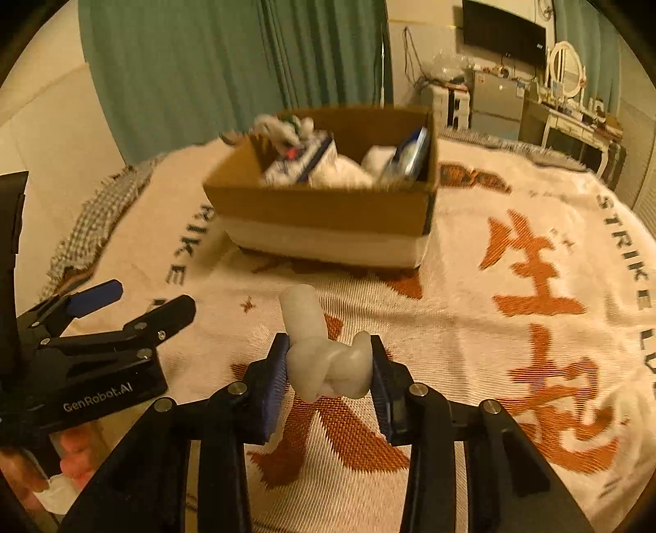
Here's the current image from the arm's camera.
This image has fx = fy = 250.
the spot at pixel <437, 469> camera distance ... 0.043 meters
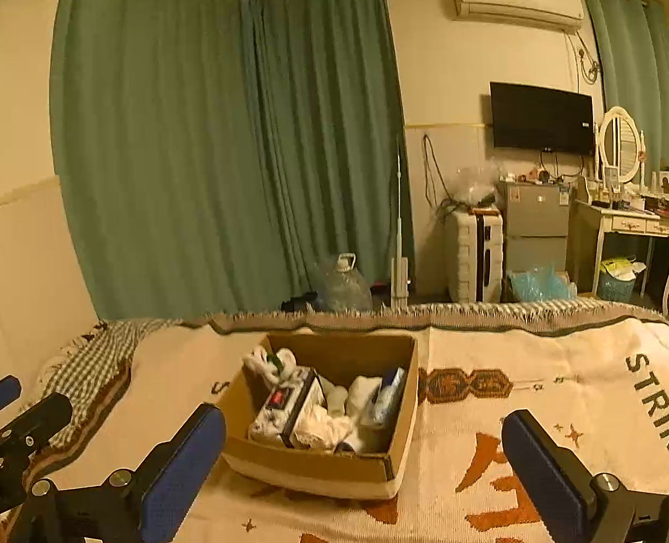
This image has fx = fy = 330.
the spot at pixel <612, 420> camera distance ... 0.302 meters
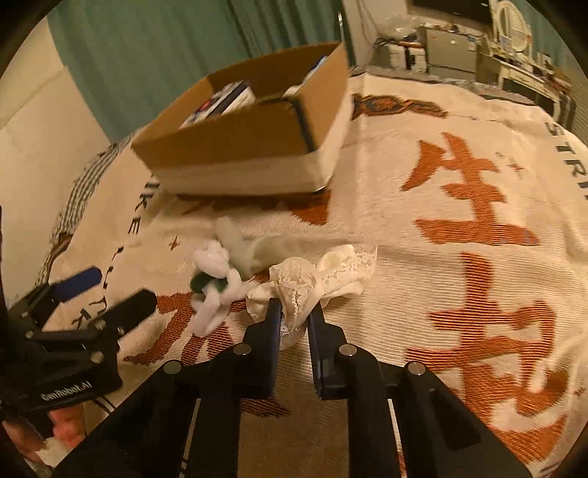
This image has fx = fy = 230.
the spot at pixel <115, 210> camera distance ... 0.324 meters
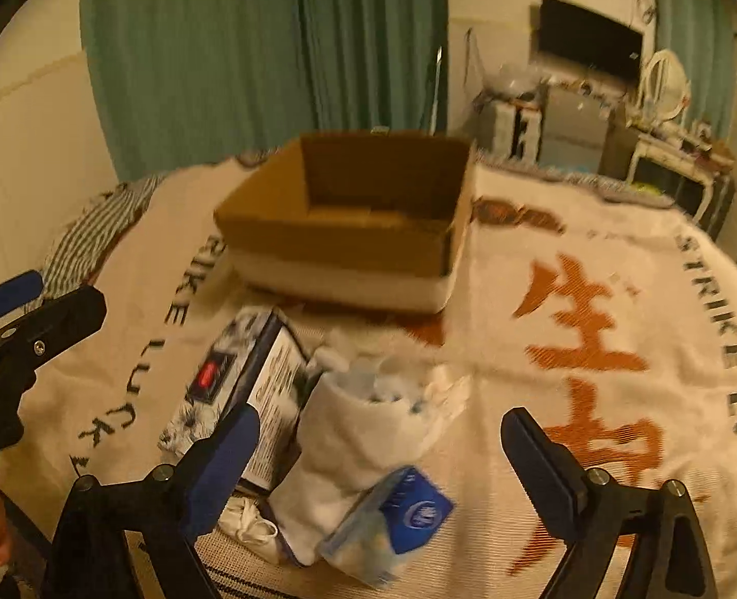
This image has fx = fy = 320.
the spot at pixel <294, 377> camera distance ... 0.217 meters
